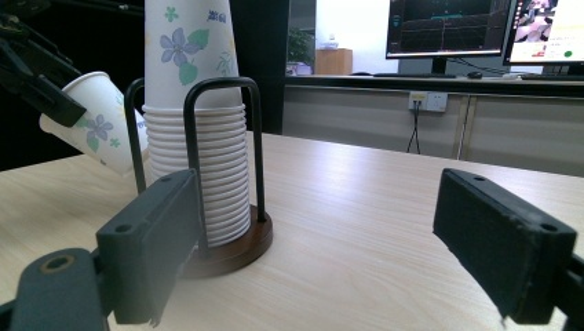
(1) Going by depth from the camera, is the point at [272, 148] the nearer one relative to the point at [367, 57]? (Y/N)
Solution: Y.
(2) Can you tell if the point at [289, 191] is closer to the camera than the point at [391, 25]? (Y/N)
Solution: Y.
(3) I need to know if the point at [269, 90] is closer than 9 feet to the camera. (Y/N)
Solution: Y.
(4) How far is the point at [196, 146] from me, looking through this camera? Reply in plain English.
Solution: The camera's distance to the point at [196, 146] comes out to 0.6 feet.
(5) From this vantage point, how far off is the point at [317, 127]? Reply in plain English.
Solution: Looking through the camera, the point at [317, 127] is about 5.9 feet away.
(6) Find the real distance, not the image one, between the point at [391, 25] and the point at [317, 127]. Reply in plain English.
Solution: The vector from the point at [391, 25] to the point at [317, 127] has a length of 2.4 feet.
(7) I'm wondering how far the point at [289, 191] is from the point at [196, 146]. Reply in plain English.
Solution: A straight line from the point at [196, 146] to the point at [289, 191] would be 0.6 feet long.
